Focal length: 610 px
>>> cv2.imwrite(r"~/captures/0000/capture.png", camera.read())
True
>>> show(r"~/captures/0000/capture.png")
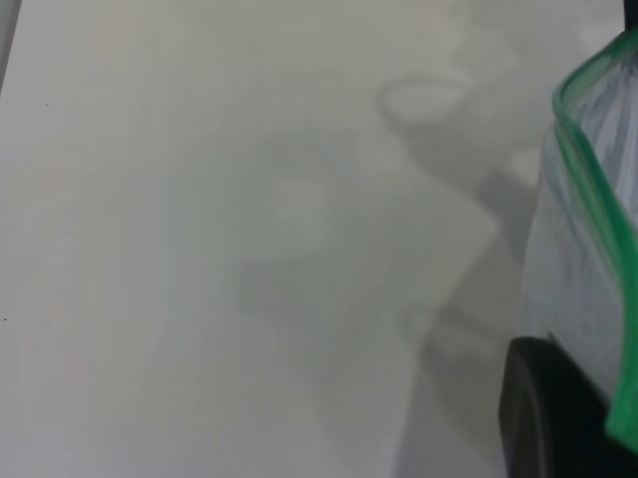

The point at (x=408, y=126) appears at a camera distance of 392 millimetres.
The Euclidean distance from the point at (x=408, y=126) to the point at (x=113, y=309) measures 212 millimetres.
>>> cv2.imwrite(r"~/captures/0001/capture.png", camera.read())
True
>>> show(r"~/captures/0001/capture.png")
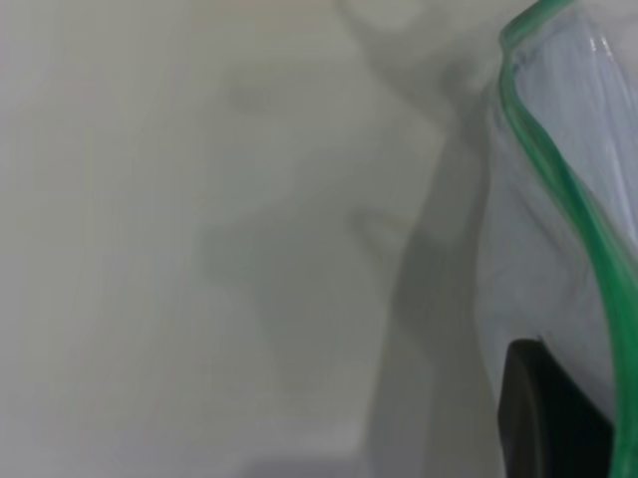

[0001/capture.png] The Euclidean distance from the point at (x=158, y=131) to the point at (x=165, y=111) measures 13 millimetres.
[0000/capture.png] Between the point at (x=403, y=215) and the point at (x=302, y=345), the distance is 99 millimetres.
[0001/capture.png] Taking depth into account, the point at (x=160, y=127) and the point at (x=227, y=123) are 38 millimetres apart.
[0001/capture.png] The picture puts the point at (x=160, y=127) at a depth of 339 millimetres.
